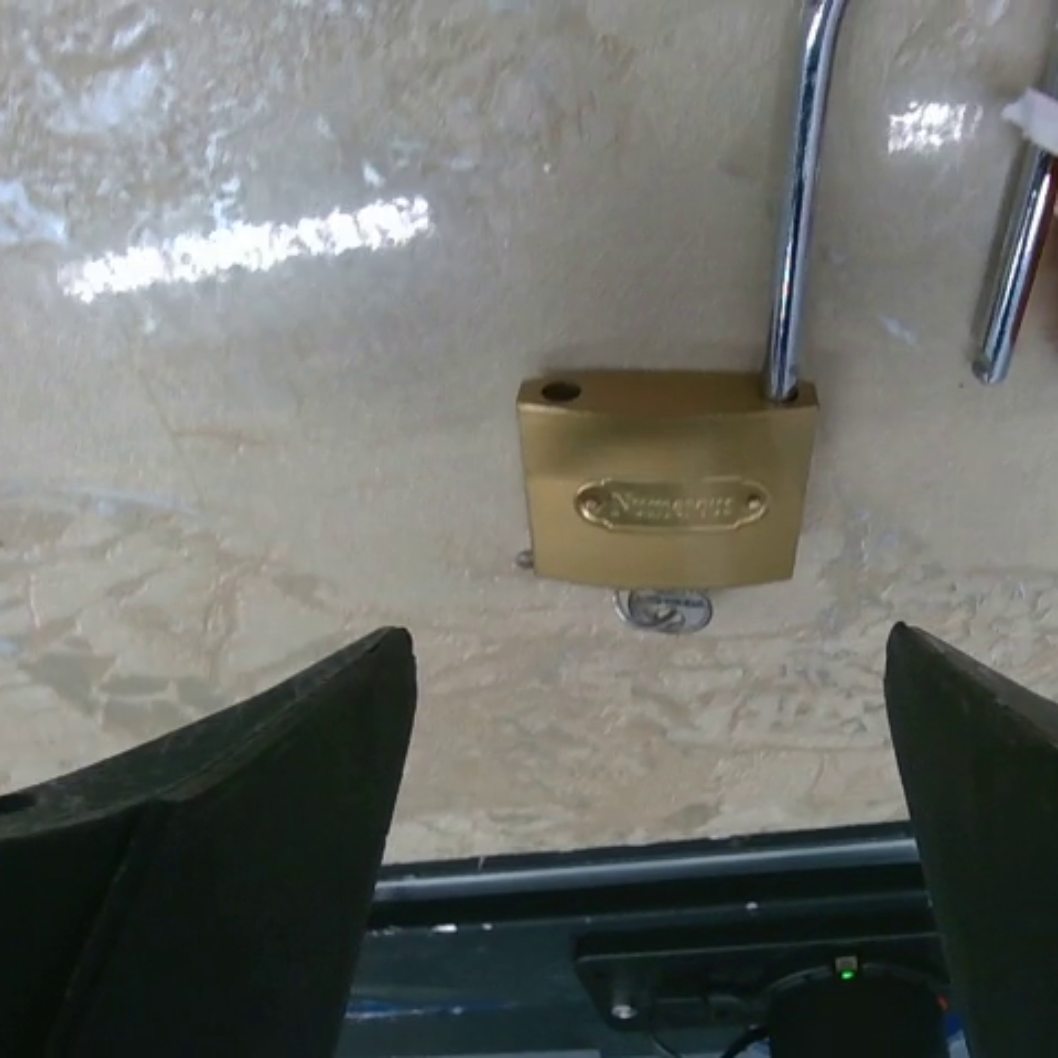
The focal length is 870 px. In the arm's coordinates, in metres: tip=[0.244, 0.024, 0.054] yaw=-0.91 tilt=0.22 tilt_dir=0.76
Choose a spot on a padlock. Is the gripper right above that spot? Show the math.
Padlock: at (666, 474)
Where the gripper would land: (654, 526)
Error right in the picture ≈ 0.003 m
Error up in the picture ≈ 0.013 m
Picture right, in the arm's axes = (cos(yaw), sin(yaw)) = (cos(-0.91), sin(-0.91)) = (0.614, -0.790)
Picture up, in the arm's axes = (-sin(yaw), cos(yaw)) = (0.790, 0.614)
Move = error right × picture right + error up × picture up = 0.003 × (0.614, -0.790) + 0.013 × (0.790, 0.614) = (0.012, 0.006) m
Target = tip + move = (0.244, 0.024) + (0.012, 0.006) = (0.256, 0.030) m
Length of the move = √(0.012² + 0.006²) = 0.013 m
Lined up (within 0.02 m)? 0.013 < 0.02, so yes
